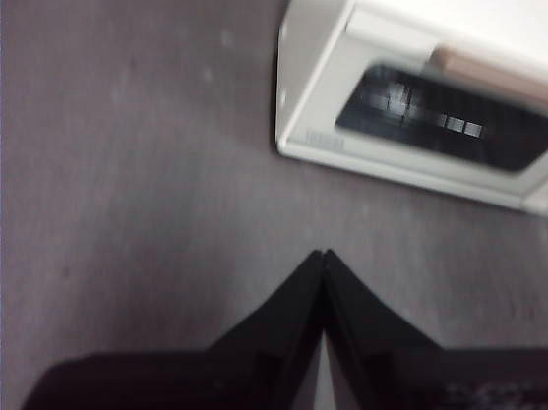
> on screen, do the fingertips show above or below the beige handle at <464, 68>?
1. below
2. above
1. below
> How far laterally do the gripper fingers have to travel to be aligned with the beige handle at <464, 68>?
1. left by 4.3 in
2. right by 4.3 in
2. right by 4.3 in
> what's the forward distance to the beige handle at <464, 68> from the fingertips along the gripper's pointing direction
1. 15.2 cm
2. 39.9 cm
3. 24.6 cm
3. 24.6 cm
